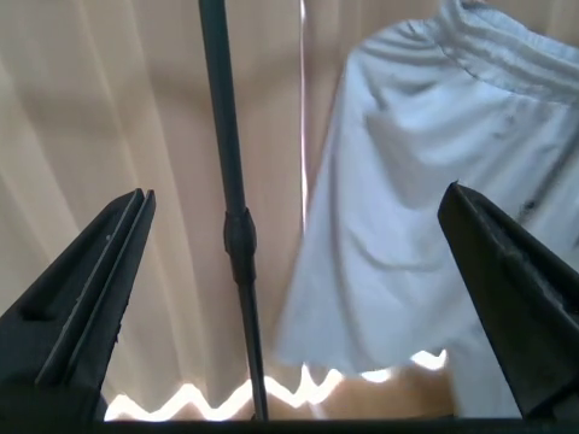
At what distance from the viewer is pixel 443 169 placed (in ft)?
1.293

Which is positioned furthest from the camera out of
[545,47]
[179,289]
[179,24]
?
[179,289]

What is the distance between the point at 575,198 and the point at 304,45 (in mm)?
326

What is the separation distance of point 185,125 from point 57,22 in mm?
186

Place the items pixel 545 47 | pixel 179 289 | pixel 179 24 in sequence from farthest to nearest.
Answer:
pixel 179 289, pixel 179 24, pixel 545 47

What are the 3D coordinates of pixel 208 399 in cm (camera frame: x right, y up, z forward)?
(-21.0, -46.8, 97.9)

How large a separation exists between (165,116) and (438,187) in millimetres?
349

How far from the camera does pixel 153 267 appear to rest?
2.135 ft

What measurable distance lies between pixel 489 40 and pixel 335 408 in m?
0.990

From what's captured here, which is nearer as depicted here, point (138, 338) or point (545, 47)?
point (545, 47)

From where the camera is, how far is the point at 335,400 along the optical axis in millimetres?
1069

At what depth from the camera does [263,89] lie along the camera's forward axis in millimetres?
500

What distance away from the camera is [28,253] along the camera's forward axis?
0.583 metres

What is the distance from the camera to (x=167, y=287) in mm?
685

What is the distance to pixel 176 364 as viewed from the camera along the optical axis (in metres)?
0.840

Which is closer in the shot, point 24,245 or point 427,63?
point 427,63

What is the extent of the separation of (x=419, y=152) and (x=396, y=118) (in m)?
0.040

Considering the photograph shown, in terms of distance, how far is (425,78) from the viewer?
365 millimetres

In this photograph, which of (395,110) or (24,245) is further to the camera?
(24,245)

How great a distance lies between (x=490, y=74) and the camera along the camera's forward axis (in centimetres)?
34.1

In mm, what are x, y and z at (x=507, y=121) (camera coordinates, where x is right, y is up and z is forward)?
(194, 86, 359)

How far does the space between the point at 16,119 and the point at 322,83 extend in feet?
1.262

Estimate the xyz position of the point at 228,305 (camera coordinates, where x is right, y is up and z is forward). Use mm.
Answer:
(-125, -179, 779)
